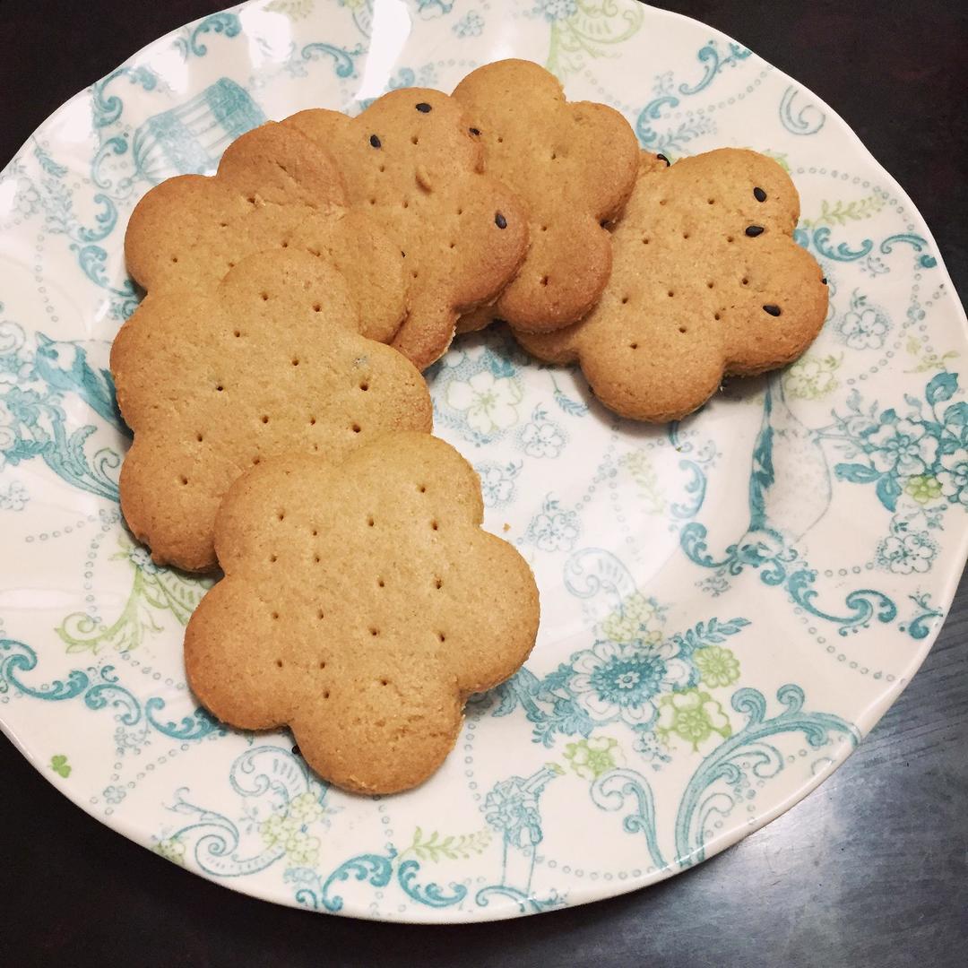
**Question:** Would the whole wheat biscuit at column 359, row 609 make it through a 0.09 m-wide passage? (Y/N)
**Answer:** Y.

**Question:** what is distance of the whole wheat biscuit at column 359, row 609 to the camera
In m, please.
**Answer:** 0.250

